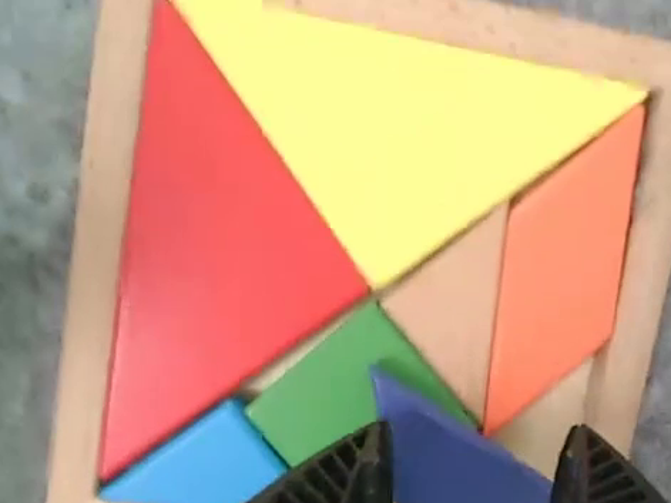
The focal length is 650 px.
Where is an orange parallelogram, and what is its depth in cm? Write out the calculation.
Location: (564, 271)
Endpoints: (501, 260), (621, 278)
Span in the image = √((621 − 501)² + (278 − 260)²) = 121 px
Actual span ≈ 2.6 cm
Distance = focal length × actual span / span in the image = 650 × 2.6 / 121 = 14.0 cm
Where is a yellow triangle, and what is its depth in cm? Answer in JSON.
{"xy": [392, 128], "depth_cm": 13.5}
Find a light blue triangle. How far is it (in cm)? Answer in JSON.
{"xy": [200, 469], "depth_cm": 13.9}
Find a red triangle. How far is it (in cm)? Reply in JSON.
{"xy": [208, 271], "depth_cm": 13.5}
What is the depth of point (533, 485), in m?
0.128
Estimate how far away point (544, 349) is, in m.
0.140
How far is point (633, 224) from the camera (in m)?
0.140
